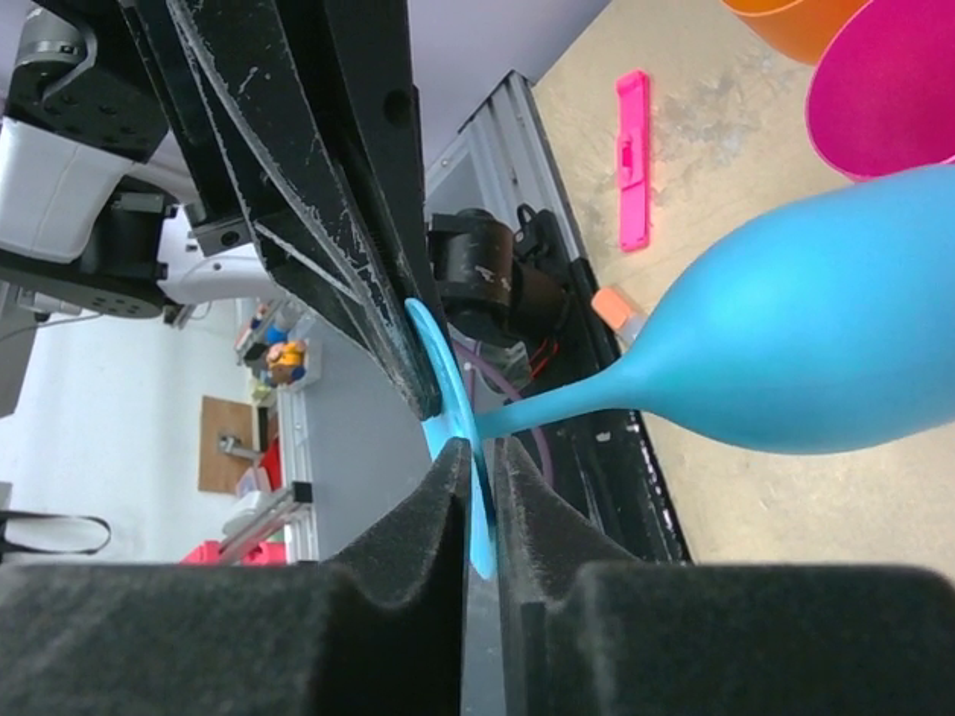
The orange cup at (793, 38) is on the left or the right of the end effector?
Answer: Right.
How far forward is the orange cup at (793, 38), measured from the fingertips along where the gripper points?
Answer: 23.9 cm.
